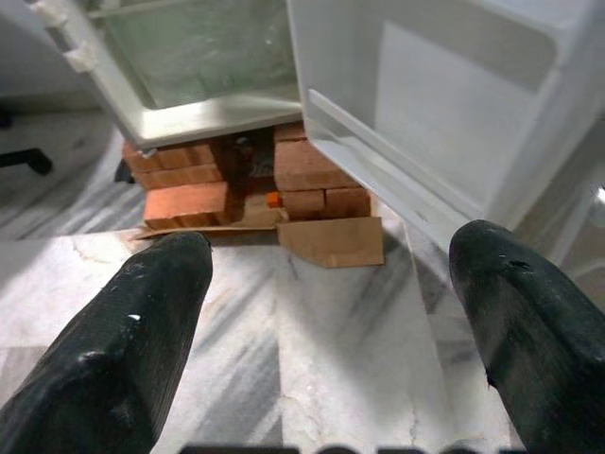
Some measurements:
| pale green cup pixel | Pale green cup not found. |
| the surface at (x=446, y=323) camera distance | 30.6 in. |
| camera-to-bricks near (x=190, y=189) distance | 36.7 in. |
